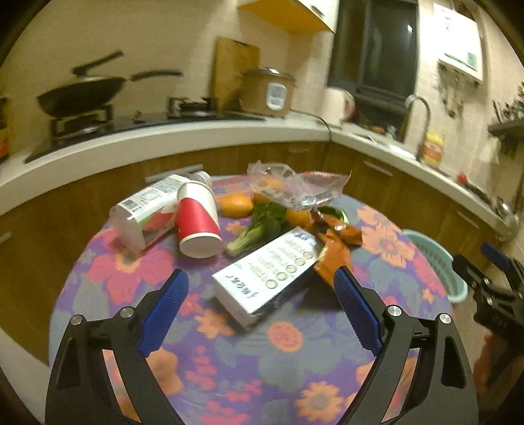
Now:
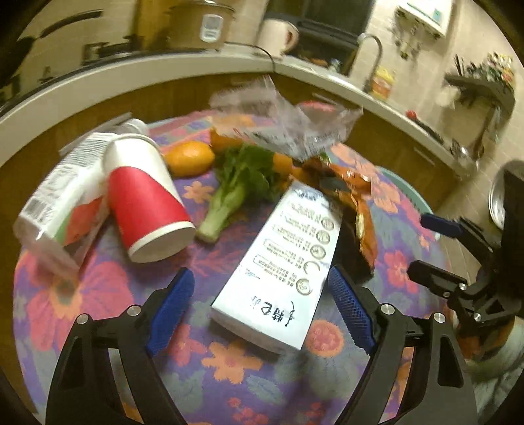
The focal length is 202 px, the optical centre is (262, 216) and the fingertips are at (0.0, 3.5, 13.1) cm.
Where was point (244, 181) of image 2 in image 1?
[263, 223]
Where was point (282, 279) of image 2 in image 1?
[259, 275]
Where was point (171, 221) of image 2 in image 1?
[208, 232]
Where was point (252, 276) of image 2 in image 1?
[240, 268]
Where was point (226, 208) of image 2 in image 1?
[247, 238]
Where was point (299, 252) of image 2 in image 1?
[278, 266]
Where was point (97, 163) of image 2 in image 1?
[174, 193]
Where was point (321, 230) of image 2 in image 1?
[300, 257]
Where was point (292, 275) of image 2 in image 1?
[266, 276]
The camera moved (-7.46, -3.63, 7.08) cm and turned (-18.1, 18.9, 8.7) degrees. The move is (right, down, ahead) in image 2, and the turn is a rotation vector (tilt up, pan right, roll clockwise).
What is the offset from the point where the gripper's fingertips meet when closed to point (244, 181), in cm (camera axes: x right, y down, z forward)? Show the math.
Same point in image 1: (263, 223)
Lens distortion: small
Without the rotation = (263, 223) rotated by (18.1, -18.9, -8.7) degrees = (188, 161)
Parallax in x = 188 − 244 = -56 px
Pixels from centre = 188 − 262 = -74 px
Depth = (focal length × move right − pixels from centre × move ahead) / parallax = (202 × (-7.46) − (-74) × 7.08) / (-56) = (-1506.92 − (-523.92)) / (-56) = -983 / (-56) = 17.6 cm
Right of the camera = (x − centre x) × depth / focal length = (244 − 262) × 17.6 / 202 = -1.6 cm
Down from the camera = (y − centre y) × depth / focal length = (181 − 216) × 17.6 / 202 = -3.0 cm
From the fingertips = (right, down, depth) − fingertips = (-1.6, -3.0, 17.6) − (0.0, 3.5, 13.1) = (-1.6, -6.5, 4.5) cm
Between the fingers? no
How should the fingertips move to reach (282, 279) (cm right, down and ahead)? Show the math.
Same point in image 1: (259, 275)
Lens distortion: small
Without the rotation = (259, 275) rotated by (18.1, -18.9, -8.7) degrees = (195, 216)
Parallax in x = 195 − 282 = -87 px
Pixels from centre = 195 − 262 = -67 px
Depth = (focal length × move right − pixels from centre × move ahead) / parallax = (202 × (-7.46) − (-67) × 7.08) / (-87) = (-1506.92 − (-474.36)) / (-87) = -1032.56 / (-87) = 11.9 cm
Right of the camera ≈ 1.2 cm
Down from the camera ≈ 3.9 cm
From the fingertips = (right, down, depth) − fingertips = (1.2, 3.9, 11.9) − (0.0, 3.5, 13.1) = (1.2, 0.4, -1.2) cm
Between the fingers? yes
